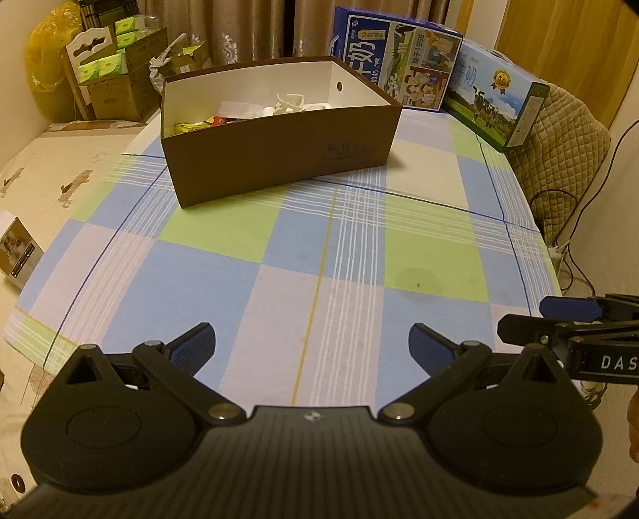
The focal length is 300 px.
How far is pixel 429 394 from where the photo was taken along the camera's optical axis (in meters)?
0.066

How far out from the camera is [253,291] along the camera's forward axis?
328mm

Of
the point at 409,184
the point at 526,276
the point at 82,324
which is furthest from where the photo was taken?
the point at 409,184

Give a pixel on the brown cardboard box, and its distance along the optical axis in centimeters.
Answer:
(280, 160), 39.8 centimeters

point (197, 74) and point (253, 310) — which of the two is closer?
point (253, 310)

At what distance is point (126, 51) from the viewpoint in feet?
2.628

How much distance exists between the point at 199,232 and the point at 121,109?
1151 millimetres

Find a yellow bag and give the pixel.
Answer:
(44,52)

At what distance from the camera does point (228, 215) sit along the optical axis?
1.288ft

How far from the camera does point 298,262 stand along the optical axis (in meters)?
0.358

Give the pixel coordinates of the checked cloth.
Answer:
(320, 248)

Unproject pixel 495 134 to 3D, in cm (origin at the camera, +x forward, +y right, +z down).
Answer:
(57.3, 42.6, -29.1)

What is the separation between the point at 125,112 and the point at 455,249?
1.383m

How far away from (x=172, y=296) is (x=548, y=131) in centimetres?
97.9

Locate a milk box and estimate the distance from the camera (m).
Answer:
(495, 100), 0.526 m

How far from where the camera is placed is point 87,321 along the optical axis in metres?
0.274

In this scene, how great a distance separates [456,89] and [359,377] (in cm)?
71.2

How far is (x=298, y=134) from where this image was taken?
14.70 inches

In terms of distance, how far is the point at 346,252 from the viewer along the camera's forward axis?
0.373m

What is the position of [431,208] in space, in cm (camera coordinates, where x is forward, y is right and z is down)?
(44.1, 18.2, -7.5)
